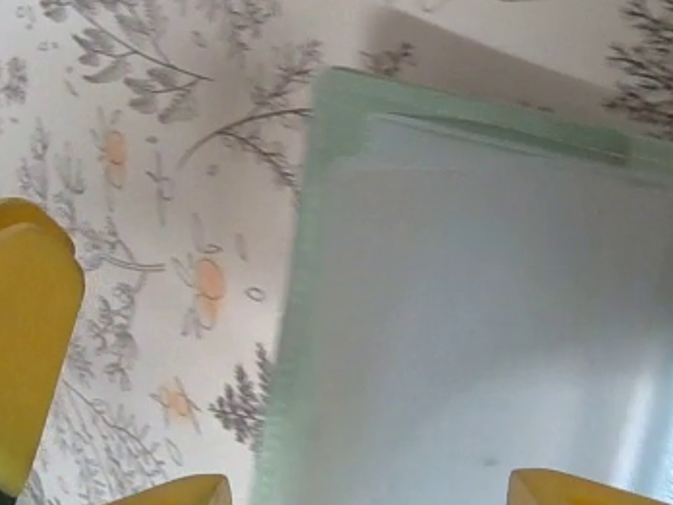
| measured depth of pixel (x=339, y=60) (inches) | 6.3 |
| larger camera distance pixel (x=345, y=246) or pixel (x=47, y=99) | pixel (x=47, y=99) |
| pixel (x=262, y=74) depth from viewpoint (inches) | 7.0 |
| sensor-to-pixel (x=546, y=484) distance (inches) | 3.3 |
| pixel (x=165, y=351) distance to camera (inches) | 9.0 |
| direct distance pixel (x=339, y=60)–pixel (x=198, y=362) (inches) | 3.9 |
